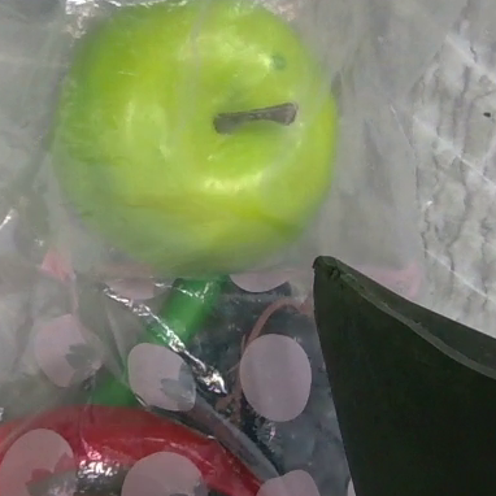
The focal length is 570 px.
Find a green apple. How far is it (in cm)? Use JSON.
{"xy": [194, 139], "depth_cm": 14.1}
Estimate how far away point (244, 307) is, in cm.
21.6
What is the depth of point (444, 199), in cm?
21.2
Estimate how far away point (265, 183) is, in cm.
14.3
